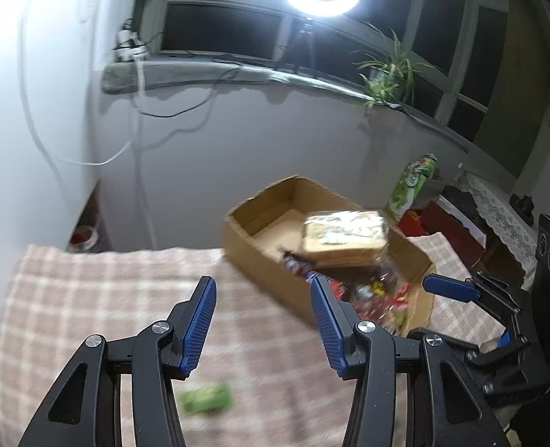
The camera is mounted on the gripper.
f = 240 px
Need the farther of the spot at [295, 218] and the spot at [103, 214] from the camera.
(A) the spot at [103, 214]
(B) the spot at [295, 218]
Answer: A
The spot at [393, 154] is how far from the spot at [224, 381]?
(A) 137.3 cm
(B) 60.4 cm
(C) 91.1 cm
Answer: C
What distance separates the spot at [149, 177] from the camera?
(A) 60.9 cm
(B) 25.4 cm
(C) 39.3 cm
Answer: A
